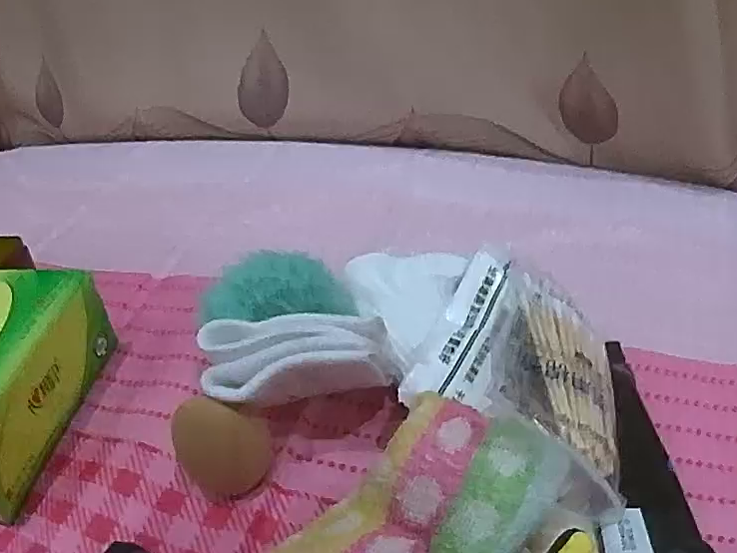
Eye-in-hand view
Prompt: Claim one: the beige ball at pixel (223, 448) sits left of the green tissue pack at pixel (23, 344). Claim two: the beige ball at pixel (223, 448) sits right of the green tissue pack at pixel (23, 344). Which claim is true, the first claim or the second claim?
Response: the second claim

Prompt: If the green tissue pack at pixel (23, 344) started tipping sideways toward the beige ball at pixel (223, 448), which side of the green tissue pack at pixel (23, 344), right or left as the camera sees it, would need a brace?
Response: right

